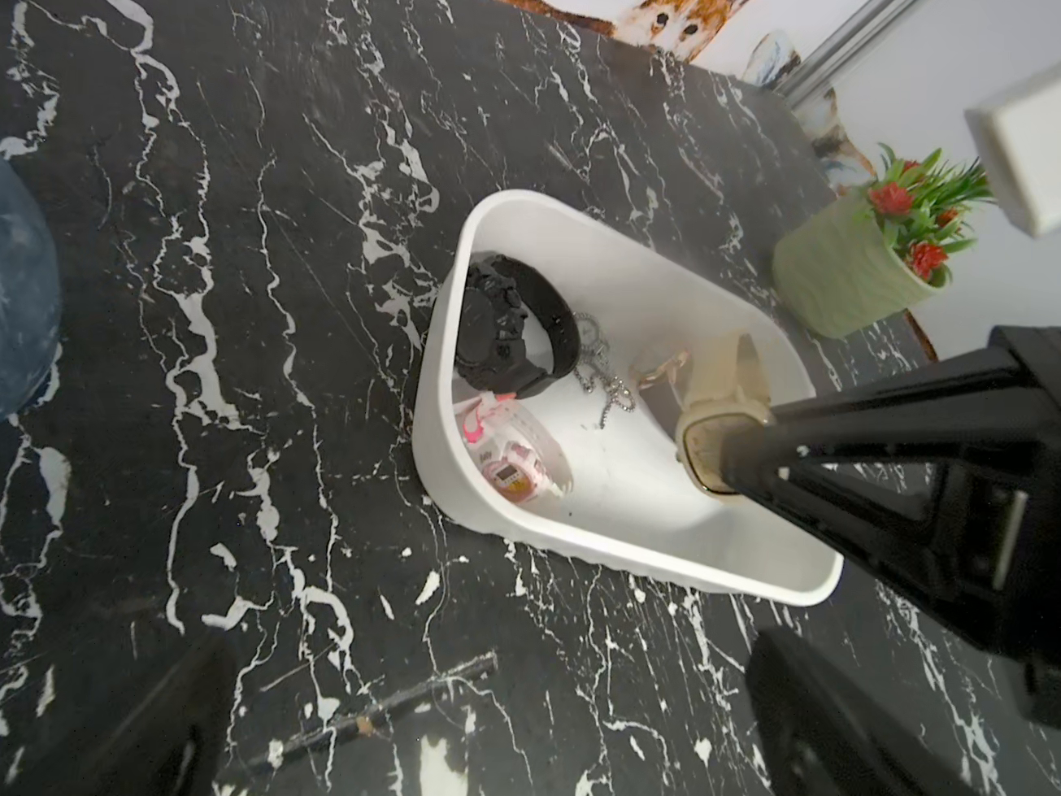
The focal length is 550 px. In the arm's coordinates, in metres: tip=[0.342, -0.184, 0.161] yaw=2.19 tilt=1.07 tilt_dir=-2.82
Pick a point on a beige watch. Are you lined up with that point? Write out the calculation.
Beige watch: at (724, 403)
Where the gripper would land, going straight down: (311, 672)
Offset right in the picture ≈ 0.096 m
Offset up in the picture ≈ 0.071 m
Picture right, in the arm's axes = (cos(yaw), sin(yaw)) = (cos(2.19), sin(2.19)) = (-0.580, 0.814)
Picture up, in the arm's axes = (-sin(yaw), cos(yaw)) = (-0.814, -0.580)
Move = offset right * picture right + offset up * picture up = 0.096 * (-0.580, 0.814) + 0.071 * (-0.814, -0.580) = (-0.113, 0.037) m
Goal = tip + move = (0.342, -0.184) + (-0.113, 0.037) = (0.229, -0.147) m
Distance to move = sqrt((-0.113)^2 + 0.037^2) = 0.119 m
Lined up (within 0.02 m)? 0.119 >= 0.02, so no
